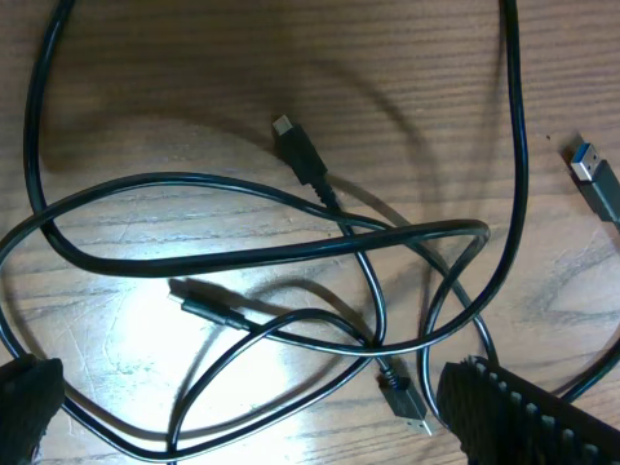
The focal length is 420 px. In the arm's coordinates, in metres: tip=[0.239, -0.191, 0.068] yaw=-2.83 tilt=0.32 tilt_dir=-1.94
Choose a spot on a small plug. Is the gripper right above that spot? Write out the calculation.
Small plug: pixel (398, 389)
Spot straight below the gripper: (211, 276)
Gap right in the picture ~ 0.086 m
Gap up in the picture ~ -0.057 m
Picture right, in the arm's axes = (cos(yaw), sin(yaw)) = (cos(-2.83), sin(-2.83)) = (-0.952, -0.307)
Picture up, in the arm's axes = (-sin(yaw), cos(yaw)) = (0.307, -0.952)
Move = gap right * picture right + gap up * picture up = 0.086 * (-0.952, -0.307) + (-0.057) * (0.307, -0.952) = (-0.099, 0.028) m
Target = tip + move = (0.239, -0.191) + (-0.099, 0.028) = (0.140, -0.163) m
Length of the move = sqrt((-0.099)**2 + 0.028**2) = 0.103 m
Lined up (within 0.02 m)? 0.103 >= 0.02, so no
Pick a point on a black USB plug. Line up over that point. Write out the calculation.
Black USB plug: pixel (596, 181)
Spot straight below the gripper: (211, 276)
Gap right in the picture ~ 0.168 m
Gap up in the picture ~ 0.039 m
Picture right, in the arm's axes = (cos(yaw), sin(yaw)) = (cos(-2.83), sin(-2.83)) = (-0.952, -0.307)
Picture up, in the arm's axes = (-sin(yaw), cos(yaw)) = (0.307, -0.952)
Move = gap right * picture right + gap up * picture up = 0.168 * (-0.952, -0.307) + 0.039 * (0.307, -0.952) = (-0.148, -0.089) m
Target = tip + move = (0.239, -0.191) + (-0.148, -0.089) = (0.091, -0.280) m
Length of the move = sqrt((-0.148)**2 + (-0.089)**2) = 0.173 m
Lined up before the move (within 0.02 m)? 0.173 >= 0.02, so no
